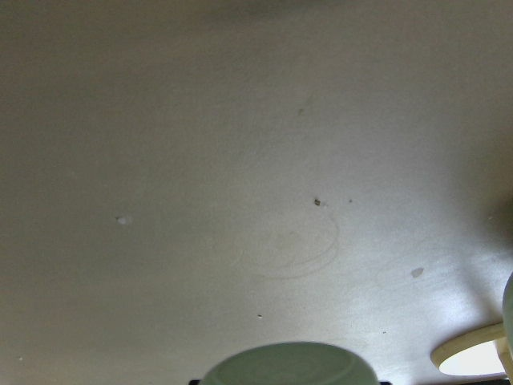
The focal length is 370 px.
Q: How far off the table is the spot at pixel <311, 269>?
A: 0.0 centimetres
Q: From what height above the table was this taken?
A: 11.0 centimetres
